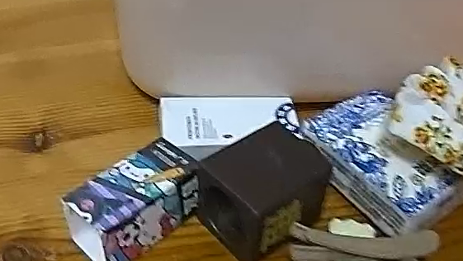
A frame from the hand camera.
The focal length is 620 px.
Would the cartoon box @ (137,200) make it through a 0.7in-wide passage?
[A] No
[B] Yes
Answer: [A]
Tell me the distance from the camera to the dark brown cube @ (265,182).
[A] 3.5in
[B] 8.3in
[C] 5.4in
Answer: [B]
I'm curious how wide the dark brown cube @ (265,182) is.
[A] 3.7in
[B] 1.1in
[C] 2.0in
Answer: [C]
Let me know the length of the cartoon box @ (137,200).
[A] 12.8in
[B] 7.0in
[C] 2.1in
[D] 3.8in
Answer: [C]
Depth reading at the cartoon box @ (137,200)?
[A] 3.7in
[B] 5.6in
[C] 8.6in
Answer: [C]
